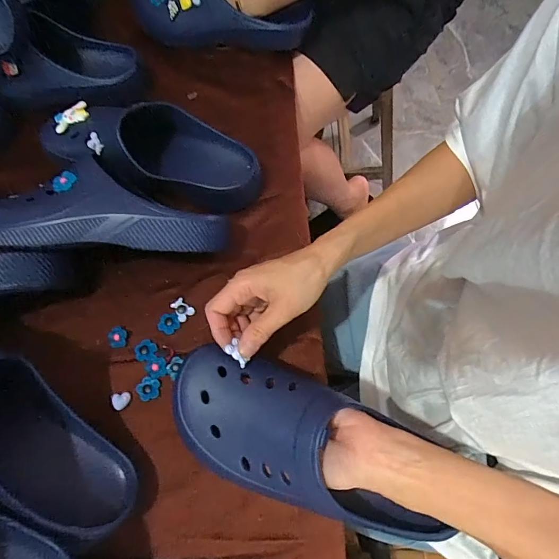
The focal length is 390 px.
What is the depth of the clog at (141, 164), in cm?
50.4
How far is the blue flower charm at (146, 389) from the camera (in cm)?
42.7
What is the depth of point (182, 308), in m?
0.457
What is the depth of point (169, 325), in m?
0.451
